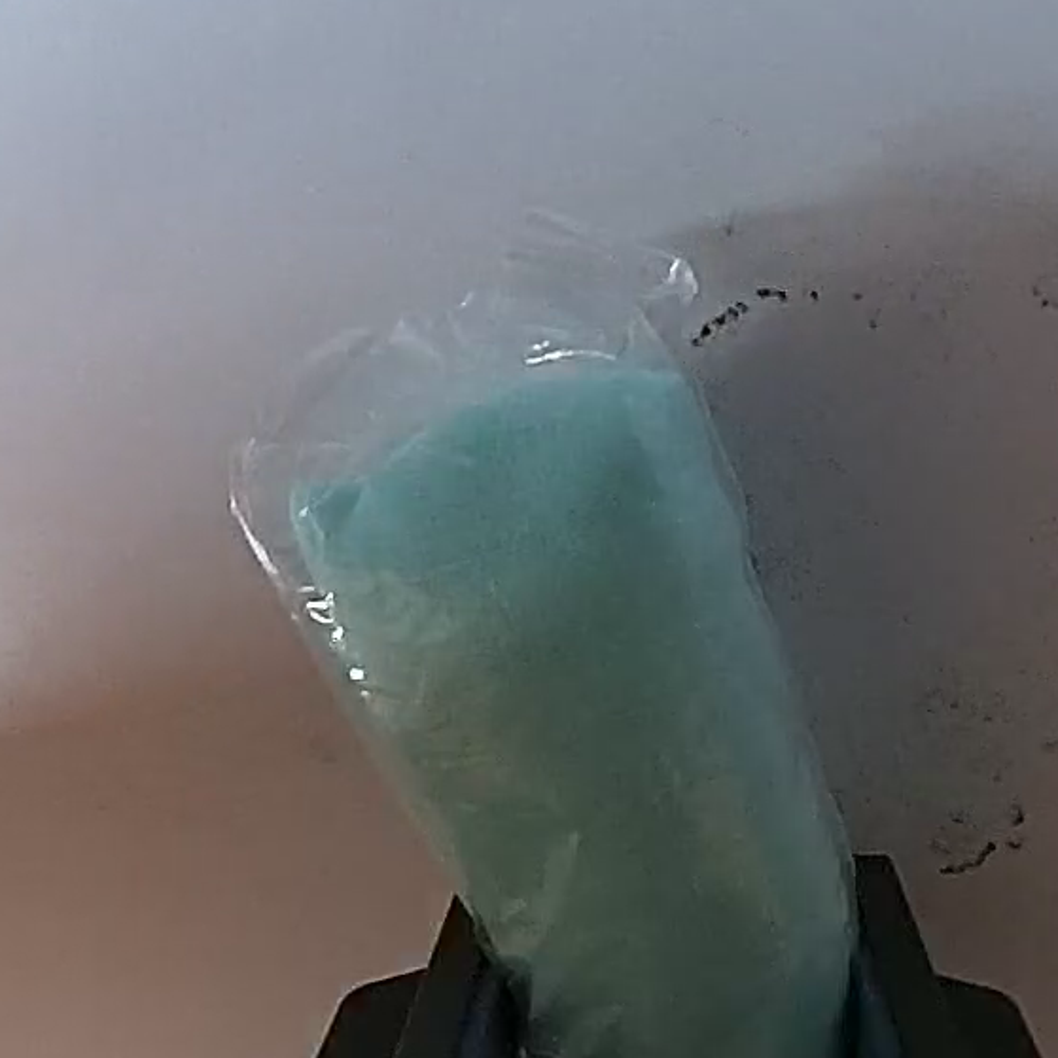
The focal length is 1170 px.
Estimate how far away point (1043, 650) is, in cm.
13.0
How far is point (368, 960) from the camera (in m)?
0.156
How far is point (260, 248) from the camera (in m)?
0.139
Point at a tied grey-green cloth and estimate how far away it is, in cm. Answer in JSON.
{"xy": [547, 627], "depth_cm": 8.9}
